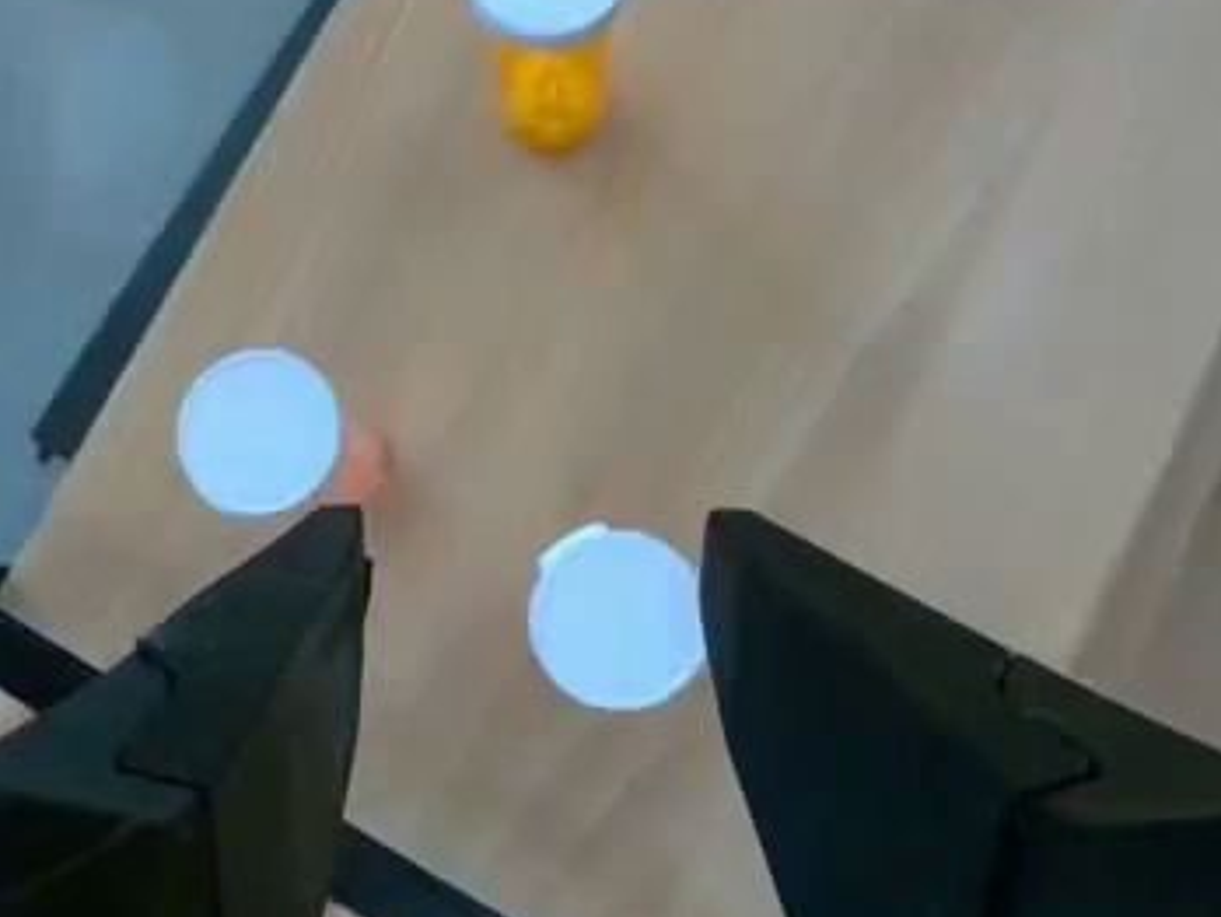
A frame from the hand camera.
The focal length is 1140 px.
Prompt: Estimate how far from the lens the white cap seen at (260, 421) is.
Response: 0.18 metres

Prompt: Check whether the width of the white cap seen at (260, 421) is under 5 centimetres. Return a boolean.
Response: True

